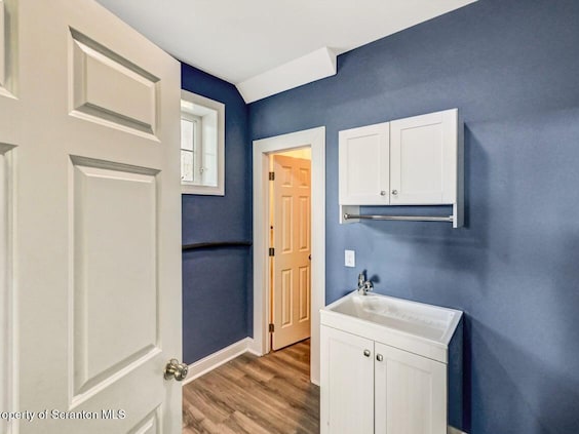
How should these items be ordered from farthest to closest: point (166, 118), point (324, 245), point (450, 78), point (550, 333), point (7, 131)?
point (324, 245)
point (450, 78)
point (550, 333)
point (166, 118)
point (7, 131)

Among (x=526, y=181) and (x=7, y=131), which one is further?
(x=526, y=181)

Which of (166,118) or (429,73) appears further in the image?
(429,73)

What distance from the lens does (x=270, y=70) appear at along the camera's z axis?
2.49m

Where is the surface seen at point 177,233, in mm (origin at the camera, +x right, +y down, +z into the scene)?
(-402, 59, 984)

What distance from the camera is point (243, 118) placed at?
289 cm

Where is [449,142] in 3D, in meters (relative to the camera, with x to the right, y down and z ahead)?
(0.85, -0.40, 1.56)

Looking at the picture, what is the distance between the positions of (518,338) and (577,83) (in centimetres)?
136

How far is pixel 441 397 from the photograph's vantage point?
1.33 meters

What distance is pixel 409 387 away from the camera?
4.65ft

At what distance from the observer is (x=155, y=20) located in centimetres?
182

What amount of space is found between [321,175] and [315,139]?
12.8 inches

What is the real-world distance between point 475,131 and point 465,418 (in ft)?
5.68

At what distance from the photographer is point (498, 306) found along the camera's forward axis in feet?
5.46

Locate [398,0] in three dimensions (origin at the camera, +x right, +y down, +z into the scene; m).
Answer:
(0.64, -1.28, 1.69)

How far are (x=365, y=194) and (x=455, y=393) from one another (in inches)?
46.1

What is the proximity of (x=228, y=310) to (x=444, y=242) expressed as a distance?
1.96m

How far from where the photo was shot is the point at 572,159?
58.9 inches

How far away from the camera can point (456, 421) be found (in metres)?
1.51

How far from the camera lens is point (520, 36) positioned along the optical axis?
1613 mm

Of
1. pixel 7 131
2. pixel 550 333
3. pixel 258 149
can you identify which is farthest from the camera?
pixel 258 149

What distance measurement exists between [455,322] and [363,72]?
180 cm

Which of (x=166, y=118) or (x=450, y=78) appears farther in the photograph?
(x=450, y=78)
